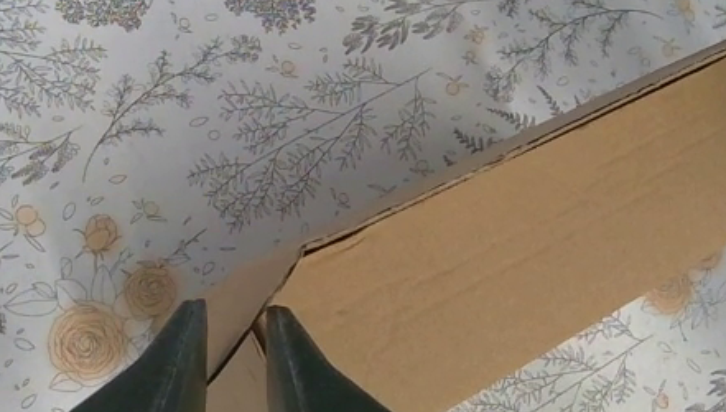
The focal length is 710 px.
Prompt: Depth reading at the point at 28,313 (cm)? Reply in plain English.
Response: The depth at the point at 28,313 is 33.1 centimetres.

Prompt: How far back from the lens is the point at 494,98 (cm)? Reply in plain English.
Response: The point at 494,98 appears at a camera distance of 46.9 centimetres.

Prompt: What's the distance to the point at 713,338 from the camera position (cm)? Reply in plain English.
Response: The camera is separated from the point at 713,338 by 50.1 centimetres.

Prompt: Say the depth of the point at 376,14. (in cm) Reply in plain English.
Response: The point at 376,14 sits 44.6 centimetres from the camera.

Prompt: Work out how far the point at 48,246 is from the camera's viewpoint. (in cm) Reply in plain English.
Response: The camera's distance to the point at 48,246 comes out to 34.1 centimetres.

